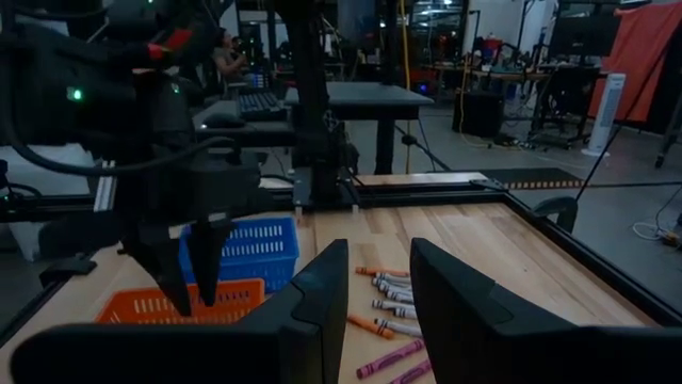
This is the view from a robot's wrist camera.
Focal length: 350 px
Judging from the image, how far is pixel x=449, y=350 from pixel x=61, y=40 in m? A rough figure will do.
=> 0.3 m
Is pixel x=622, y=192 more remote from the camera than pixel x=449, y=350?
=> Yes
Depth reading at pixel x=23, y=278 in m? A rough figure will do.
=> 1.7 m
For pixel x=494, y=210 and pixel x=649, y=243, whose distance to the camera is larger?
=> Pixel x=649, y=243
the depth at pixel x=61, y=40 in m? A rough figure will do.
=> 0.2 m
